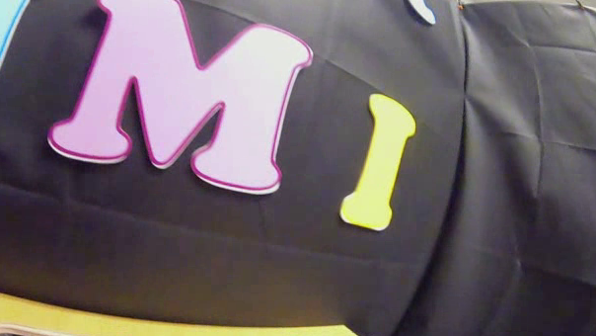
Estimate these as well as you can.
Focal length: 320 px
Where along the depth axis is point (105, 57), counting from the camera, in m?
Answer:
0.359 m
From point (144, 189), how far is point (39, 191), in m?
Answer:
0.160 m
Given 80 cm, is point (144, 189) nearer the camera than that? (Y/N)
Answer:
Y
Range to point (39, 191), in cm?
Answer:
34.3 cm
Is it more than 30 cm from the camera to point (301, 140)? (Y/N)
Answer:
Y
